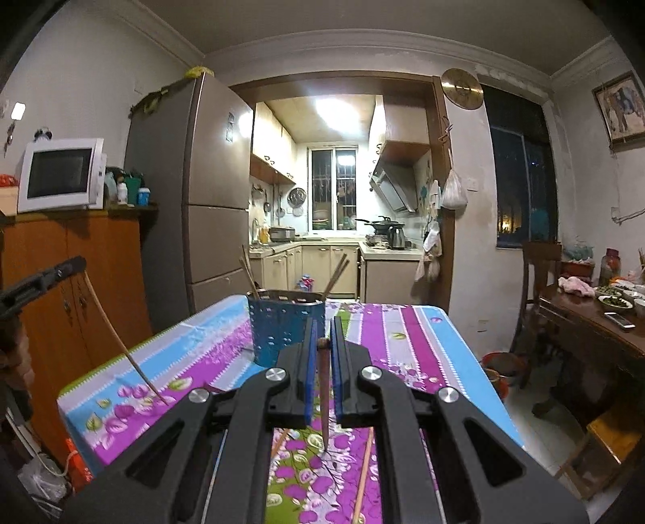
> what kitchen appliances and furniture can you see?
fridge, microwave, range hood, cabinets, tables, chair, stool
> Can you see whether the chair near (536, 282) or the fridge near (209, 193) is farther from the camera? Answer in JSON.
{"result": "chair"}
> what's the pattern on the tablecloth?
colorful stripes with flowers and leaves
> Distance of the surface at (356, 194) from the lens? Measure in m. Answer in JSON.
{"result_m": 3.7}
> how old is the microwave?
can't tell the microwave's age from a photo.
